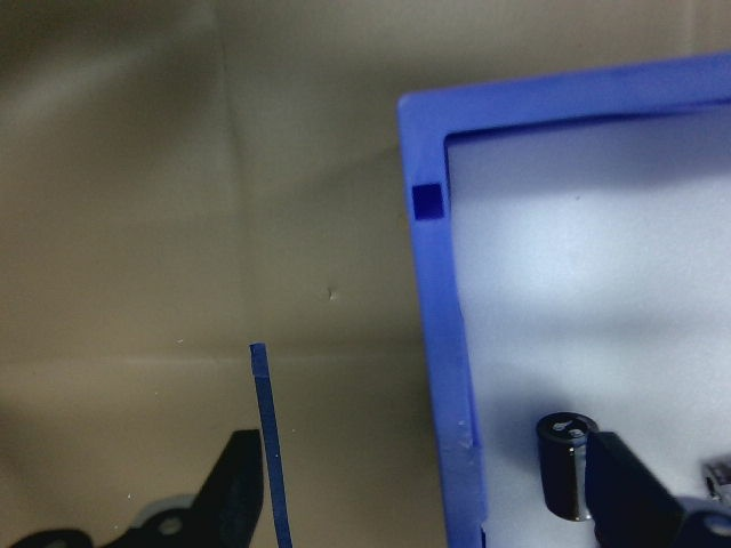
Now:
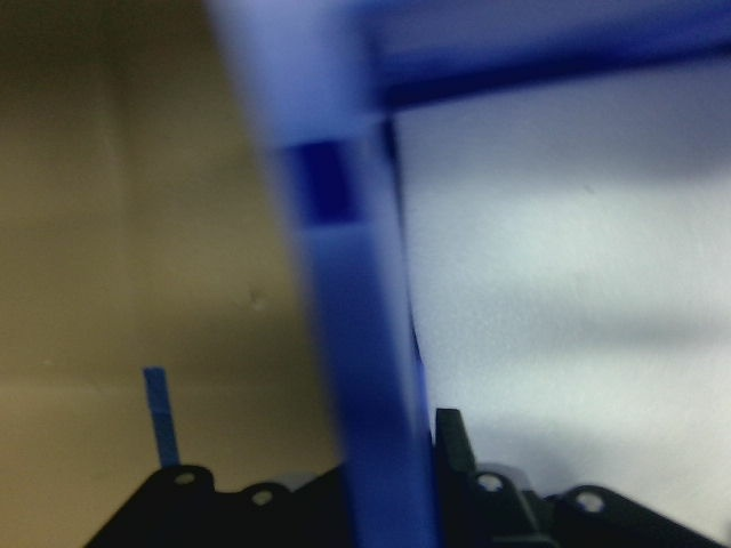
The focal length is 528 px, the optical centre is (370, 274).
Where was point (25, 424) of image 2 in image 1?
[160, 388]
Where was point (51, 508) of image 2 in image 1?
[177, 453]
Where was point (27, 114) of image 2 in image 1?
[170, 162]
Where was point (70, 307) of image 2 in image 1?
[196, 300]
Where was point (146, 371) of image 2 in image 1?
[252, 346]
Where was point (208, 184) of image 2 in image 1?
[298, 208]
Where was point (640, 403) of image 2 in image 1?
[620, 363]
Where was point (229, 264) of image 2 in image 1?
[313, 266]
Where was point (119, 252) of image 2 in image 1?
[233, 259]
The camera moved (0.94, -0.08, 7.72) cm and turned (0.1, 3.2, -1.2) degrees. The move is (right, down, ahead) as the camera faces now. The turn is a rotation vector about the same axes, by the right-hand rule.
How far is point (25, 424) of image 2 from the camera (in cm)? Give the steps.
In image 1: (160, 388)
Lens distortion: small
With the camera's turn undone = (160, 388) rotated by (-0.1, -3.2, 1.2) degrees = (123, 387)
Parallax in x = 123 − 25 = 98 px
Pixels from centre = 123 − 370 = -247 px
Depth = (focal length × move right − pixels from centre × move ahead) ÷ parallax = (528 × 0.94 − (-247) × 7.72) ÷ 98 = (496.32 − (-1906.84)) ÷ 98 = 2403.16 ÷ 98 = 24.5 cm
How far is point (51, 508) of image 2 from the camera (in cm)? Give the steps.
In image 1: (177, 453)
Lens distortion: small
With the camera's turn undone = (177, 453) rotated by (-0.1, -3.2, 1.2) degrees = (139, 454)
Parallax in x = 139 − 51 = 88 px
Pixels from centre = 139 − 370 = -231 px
Depth = (focal length × move right − pixels from centre × move ahead) ÷ parallax = (528 × 0.94 − (-231) × 7.72) ÷ 88 = (496.32 − (-1783.32)) ÷ 88 = 2279.64 ÷ 88 = 25.9 cm
